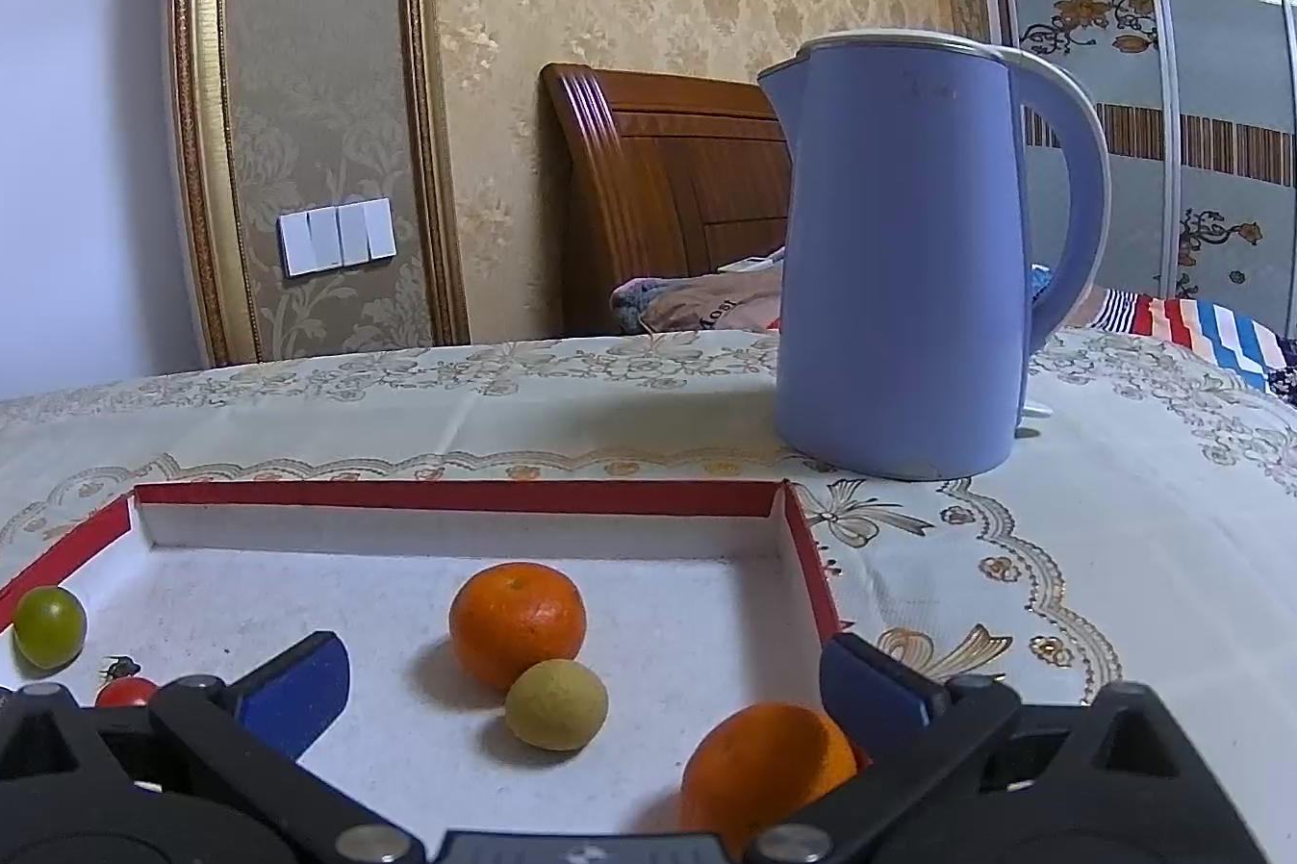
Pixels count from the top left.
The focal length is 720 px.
**Question:** Can the hand, opened 1.2 centimetres, get around the yellow-green round fruit at 558,702?
**Answer:** No

**Question:** Compare the depth of the blue kettle at 911,320 and the yellow-green round fruit at 558,702; which is closer to the camera?
**Answer:** yellow-green round fruit

**Question:** Checking: how far is the green tomato at 51,620 from my camera right now, in cm? Number only.
**Answer:** 22.5

**Question:** what depth is the small red tomato at 125,685 at
Use cm. Number only.
**Answer:** 18.5

